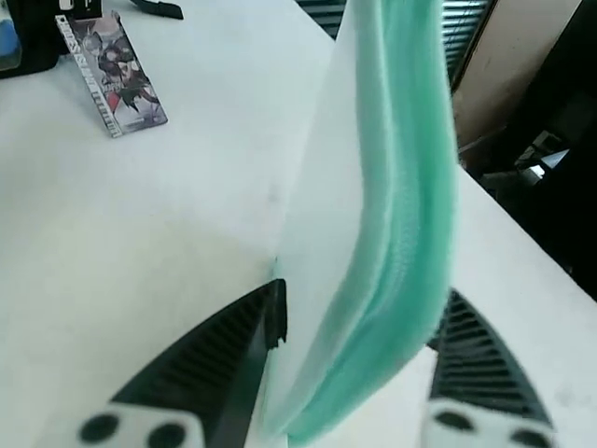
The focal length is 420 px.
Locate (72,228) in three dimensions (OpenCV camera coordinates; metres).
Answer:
(-0.146, 0.002, 0.263)

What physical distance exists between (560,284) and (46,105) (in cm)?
42.2

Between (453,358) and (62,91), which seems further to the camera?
(62,91)

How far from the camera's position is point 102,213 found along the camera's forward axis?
10.81 inches

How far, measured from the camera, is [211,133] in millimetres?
341

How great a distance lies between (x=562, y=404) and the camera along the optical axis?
284mm

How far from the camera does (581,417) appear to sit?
28.4 cm

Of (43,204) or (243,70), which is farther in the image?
(243,70)

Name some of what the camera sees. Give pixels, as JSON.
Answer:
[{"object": "pouch", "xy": [397, 168]}]

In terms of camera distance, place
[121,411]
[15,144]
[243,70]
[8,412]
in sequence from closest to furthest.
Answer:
1. [121,411]
2. [8,412]
3. [15,144]
4. [243,70]

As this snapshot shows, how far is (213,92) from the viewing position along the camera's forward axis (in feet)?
1.213

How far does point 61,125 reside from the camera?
0.305m

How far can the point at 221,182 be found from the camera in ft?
1.037

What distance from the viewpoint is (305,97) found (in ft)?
1.315

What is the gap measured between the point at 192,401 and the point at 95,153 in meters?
0.265

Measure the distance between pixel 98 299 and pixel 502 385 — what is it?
0.740ft

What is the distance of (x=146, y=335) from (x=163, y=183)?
0.111 metres

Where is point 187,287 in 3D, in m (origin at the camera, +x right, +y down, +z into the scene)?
(-0.074, 0.039, 0.263)
